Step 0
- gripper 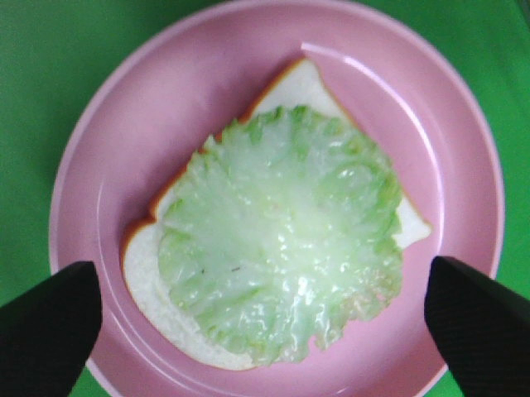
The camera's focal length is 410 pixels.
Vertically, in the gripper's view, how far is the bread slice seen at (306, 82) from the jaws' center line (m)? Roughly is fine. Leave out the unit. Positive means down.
-0.05
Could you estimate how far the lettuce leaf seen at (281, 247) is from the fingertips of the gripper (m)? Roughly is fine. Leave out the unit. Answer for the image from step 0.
0.07
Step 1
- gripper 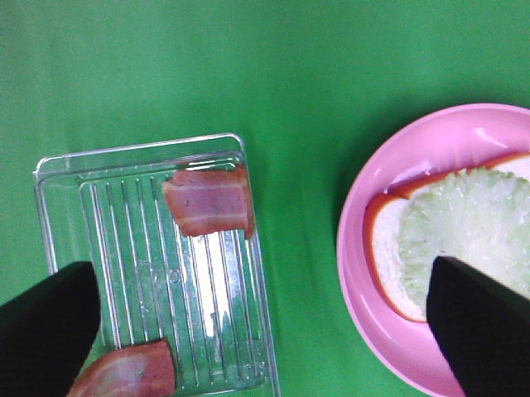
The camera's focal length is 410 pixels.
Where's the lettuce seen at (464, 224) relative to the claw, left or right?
right
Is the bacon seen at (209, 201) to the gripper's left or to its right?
left
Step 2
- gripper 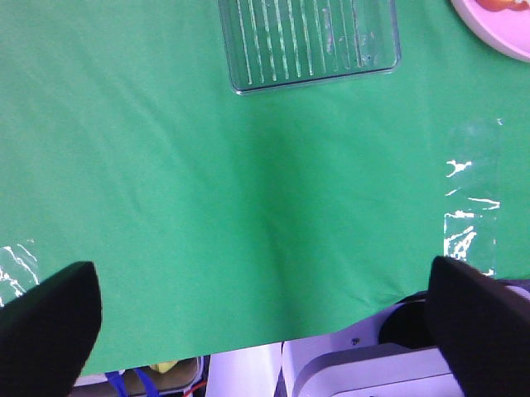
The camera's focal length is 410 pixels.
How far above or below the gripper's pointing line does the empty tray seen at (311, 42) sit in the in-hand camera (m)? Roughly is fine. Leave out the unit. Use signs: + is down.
-0.06
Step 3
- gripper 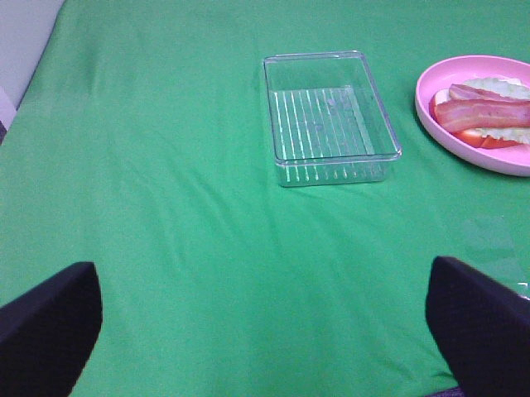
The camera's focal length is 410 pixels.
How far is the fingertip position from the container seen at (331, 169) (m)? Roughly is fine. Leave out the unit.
0.35
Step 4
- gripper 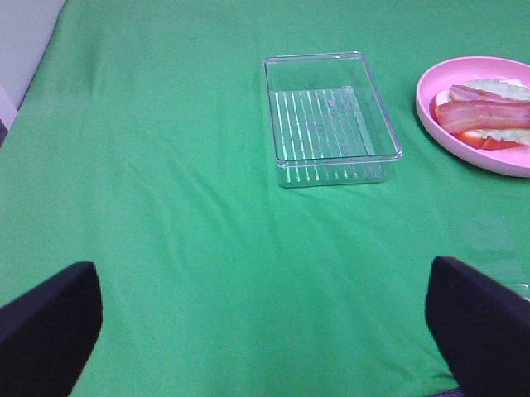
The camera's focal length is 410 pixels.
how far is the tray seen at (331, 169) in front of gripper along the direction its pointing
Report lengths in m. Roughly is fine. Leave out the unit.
0.33
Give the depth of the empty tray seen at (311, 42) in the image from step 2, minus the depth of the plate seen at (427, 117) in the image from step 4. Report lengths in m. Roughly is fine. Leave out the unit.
-0.13
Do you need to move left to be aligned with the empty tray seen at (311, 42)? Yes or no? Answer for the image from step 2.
No.
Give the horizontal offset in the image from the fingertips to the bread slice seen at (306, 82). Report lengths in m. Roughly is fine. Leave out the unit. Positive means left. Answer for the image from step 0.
-0.02
